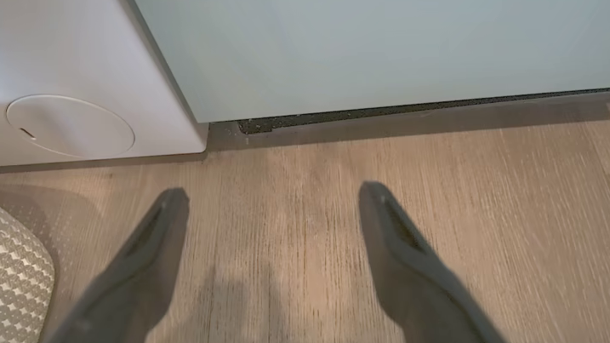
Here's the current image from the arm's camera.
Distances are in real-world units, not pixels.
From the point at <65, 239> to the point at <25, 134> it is 0.118 m.
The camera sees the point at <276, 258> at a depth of 0.393 m.
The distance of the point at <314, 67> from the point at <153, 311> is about 0.251 m.
